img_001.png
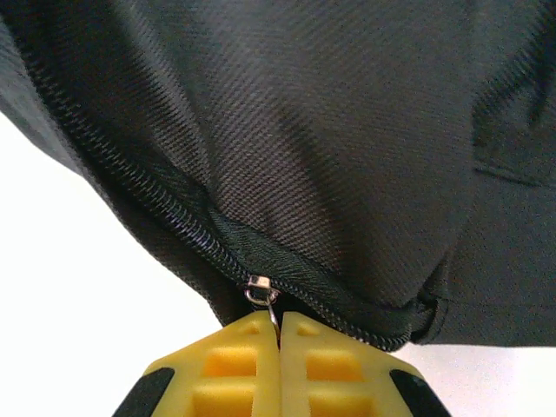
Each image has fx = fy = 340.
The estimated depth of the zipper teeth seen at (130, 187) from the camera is 81 mm.
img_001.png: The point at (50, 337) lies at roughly 171 mm from the camera.
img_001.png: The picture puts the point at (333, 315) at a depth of 86 mm.
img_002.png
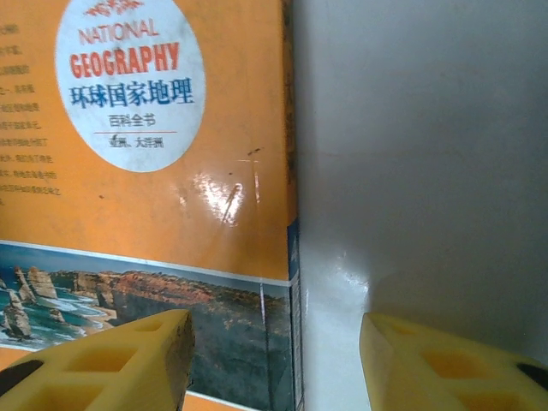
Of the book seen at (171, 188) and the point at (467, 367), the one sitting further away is the book seen at (171, 188).
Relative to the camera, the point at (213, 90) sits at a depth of 84 mm.
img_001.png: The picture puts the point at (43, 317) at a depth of 169 mm.
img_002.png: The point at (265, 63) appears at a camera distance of 77 mm.
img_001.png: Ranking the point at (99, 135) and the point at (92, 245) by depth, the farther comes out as the point at (92, 245).
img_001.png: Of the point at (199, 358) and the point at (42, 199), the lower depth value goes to the point at (199, 358).
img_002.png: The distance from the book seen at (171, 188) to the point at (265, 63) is 44 mm.
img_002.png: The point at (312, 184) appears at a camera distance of 92 mm.
